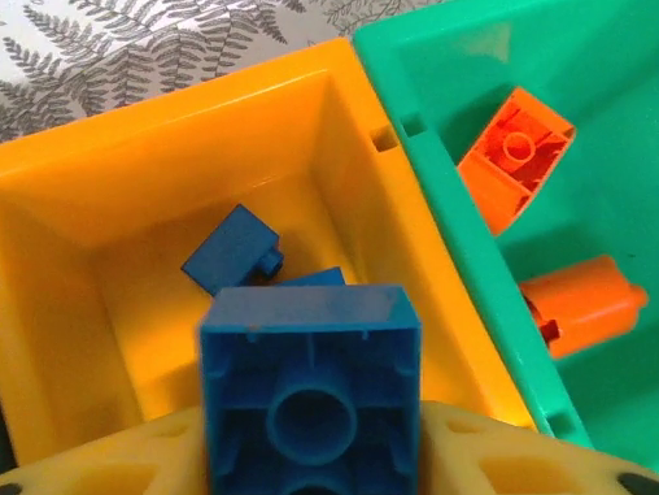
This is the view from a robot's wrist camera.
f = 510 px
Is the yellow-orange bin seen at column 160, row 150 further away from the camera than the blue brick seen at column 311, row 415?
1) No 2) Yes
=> 2) Yes
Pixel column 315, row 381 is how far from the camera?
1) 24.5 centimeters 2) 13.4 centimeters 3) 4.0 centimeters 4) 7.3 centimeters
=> 4) 7.3 centimeters
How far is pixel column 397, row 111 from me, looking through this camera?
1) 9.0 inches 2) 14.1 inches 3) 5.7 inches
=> 3) 5.7 inches
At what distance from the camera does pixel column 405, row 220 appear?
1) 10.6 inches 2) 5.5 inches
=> 2) 5.5 inches
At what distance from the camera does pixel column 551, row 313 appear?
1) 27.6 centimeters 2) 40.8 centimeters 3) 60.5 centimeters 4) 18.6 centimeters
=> 4) 18.6 centimeters
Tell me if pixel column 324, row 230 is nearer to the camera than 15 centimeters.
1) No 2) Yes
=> 1) No
